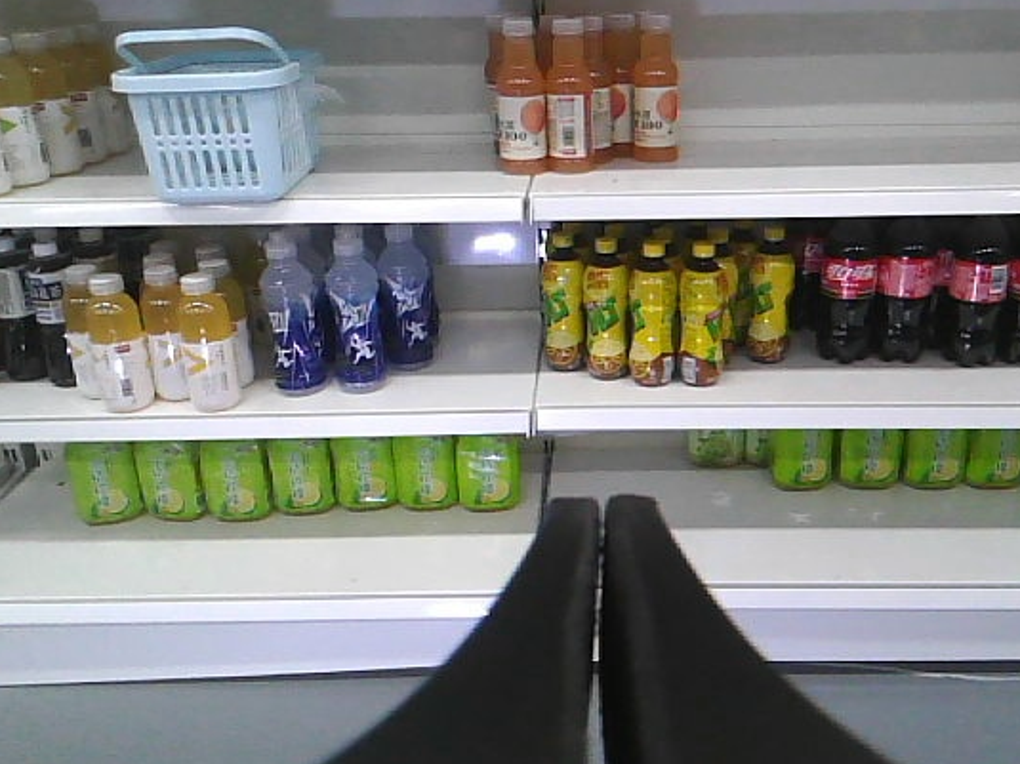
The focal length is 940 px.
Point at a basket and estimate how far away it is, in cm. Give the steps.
Location: (225, 120)
Edges: (134, 115), (313, 115)
Apparent size = 313 − 134 = 179 px
True size ≈ 21.9 cm
Depth = focal length × true size ÷ apparent size = 940 × 21.9 ÷ 179 = 115.0 cm
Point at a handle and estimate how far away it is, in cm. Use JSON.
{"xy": [140, 37], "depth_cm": 105.3}
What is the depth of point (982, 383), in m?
1.33
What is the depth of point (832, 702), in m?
1.34
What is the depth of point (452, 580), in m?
1.35
